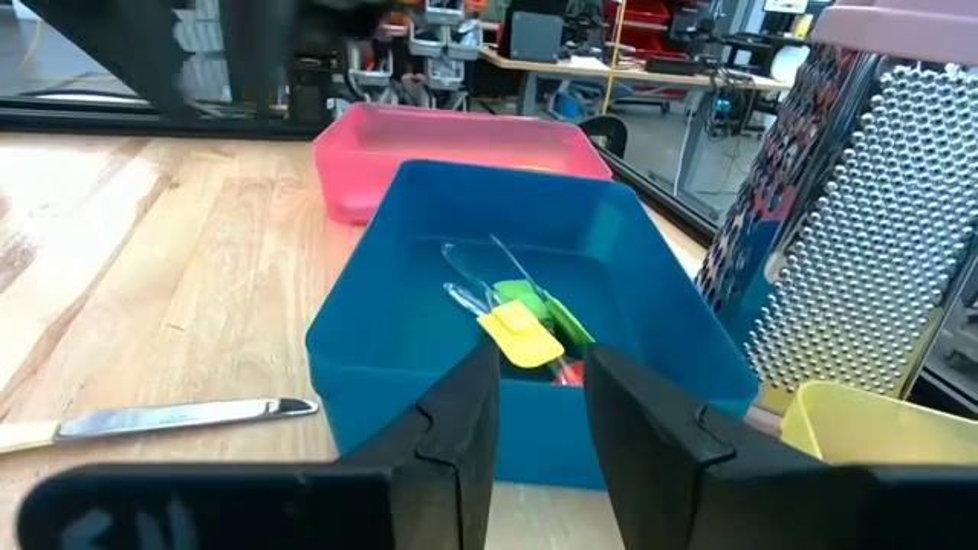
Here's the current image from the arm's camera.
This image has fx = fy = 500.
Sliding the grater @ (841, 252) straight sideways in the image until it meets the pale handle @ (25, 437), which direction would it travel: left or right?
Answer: left
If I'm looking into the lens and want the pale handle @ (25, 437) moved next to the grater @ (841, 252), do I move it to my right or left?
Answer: left
